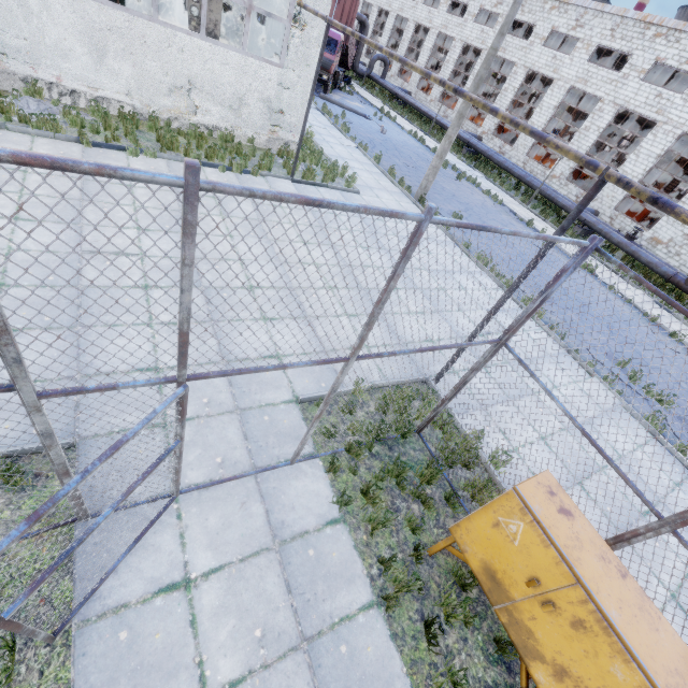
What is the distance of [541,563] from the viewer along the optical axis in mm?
3361

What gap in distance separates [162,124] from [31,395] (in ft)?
43.7

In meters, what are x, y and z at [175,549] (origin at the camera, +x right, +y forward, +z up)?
(-1.90, 3.89, -2.33)

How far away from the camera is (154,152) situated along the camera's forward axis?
9.97m

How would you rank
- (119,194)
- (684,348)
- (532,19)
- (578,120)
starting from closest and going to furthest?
(119,194) < (684,348) < (532,19) < (578,120)

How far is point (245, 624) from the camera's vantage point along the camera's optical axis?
3652mm

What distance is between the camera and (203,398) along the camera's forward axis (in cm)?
530

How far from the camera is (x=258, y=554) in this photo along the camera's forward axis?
13.6ft

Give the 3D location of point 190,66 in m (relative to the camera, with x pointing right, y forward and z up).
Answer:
(-4.95, 11.12, 8.98)

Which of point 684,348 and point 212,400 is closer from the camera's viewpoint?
point 212,400

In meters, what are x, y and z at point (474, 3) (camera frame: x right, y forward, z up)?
(12.30, 32.41, 32.05)

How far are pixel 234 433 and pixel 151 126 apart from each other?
11.3 m

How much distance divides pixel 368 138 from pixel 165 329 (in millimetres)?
20581

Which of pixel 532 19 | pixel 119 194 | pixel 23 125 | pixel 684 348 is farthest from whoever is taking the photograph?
pixel 532 19

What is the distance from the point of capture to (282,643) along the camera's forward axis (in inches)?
144

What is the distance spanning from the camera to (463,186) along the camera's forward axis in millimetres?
21375

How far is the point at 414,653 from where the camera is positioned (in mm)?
3984

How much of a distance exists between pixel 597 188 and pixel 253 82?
40.3 feet

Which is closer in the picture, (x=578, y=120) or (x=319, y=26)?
(x=319, y=26)

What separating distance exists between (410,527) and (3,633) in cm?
442

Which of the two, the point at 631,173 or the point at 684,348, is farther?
the point at 631,173

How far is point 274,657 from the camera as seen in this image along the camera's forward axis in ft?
11.6

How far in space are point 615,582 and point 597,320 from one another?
1290 cm
